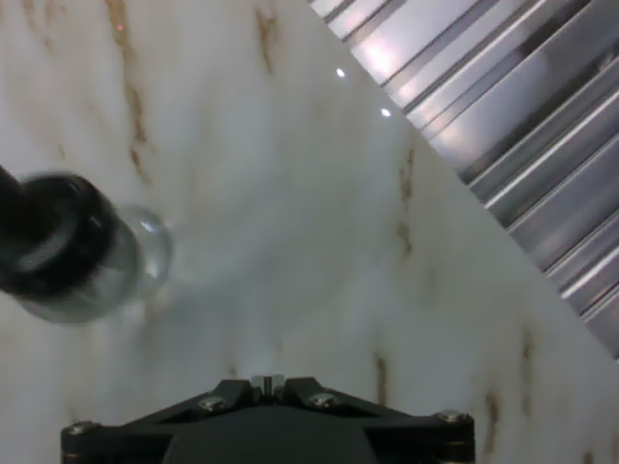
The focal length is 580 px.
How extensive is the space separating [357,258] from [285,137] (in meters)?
0.093

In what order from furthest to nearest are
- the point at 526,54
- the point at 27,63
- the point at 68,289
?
the point at 526,54
the point at 27,63
the point at 68,289

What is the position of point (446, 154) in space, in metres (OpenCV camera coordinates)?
(0.091, -0.052, 0.391)

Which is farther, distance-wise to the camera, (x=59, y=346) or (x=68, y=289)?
(x=59, y=346)

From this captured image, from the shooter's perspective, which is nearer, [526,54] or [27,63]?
[27,63]

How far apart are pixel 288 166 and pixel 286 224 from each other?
38 millimetres

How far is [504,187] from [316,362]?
171mm

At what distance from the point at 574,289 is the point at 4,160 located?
38.3 centimetres

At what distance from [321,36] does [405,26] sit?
56 millimetres

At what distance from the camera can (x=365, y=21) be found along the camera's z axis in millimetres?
384

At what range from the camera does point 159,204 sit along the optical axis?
375 millimetres

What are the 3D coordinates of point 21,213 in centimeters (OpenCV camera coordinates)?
(-12.2, -0.8, 24.1)

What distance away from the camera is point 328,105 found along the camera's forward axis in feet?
1.251

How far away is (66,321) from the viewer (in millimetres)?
283

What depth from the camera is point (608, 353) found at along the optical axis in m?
0.401

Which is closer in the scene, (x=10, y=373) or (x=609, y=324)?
(x=10, y=373)

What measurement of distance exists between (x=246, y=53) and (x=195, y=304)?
16.7cm

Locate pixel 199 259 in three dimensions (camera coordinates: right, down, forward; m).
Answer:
(-0.072, 0.018, 0.378)

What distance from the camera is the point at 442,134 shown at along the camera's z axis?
0.391 metres

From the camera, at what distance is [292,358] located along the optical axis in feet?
1.258

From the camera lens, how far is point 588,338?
15.74 inches

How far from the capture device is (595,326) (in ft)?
1.320

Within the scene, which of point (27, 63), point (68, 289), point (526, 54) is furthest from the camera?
point (526, 54)
